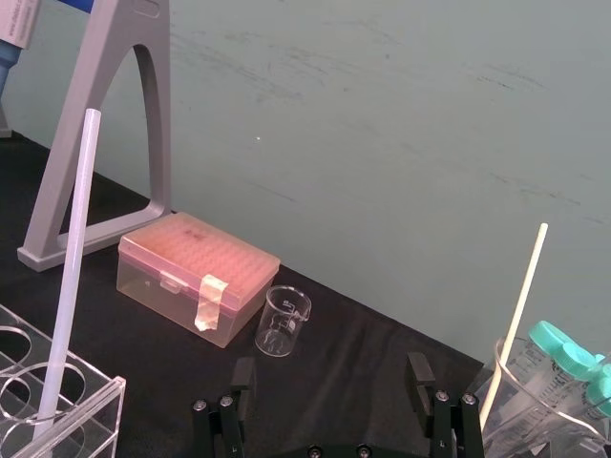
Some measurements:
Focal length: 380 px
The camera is 23.1 cm above the tabletop.
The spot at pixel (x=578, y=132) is 25.5 cm above the tabletop.
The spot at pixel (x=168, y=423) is 0.0 cm above the tabletop.
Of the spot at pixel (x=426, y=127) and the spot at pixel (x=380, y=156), the spot at pixel (x=380, y=156) is lower.
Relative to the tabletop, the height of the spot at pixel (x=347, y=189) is 3.7 cm.
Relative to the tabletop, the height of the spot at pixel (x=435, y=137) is 17.6 cm.
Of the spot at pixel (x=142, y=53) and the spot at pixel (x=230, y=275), the spot at pixel (x=142, y=53) is higher.
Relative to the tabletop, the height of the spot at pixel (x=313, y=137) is 10.1 cm.
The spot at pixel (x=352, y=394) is 0.0 cm above the tabletop.
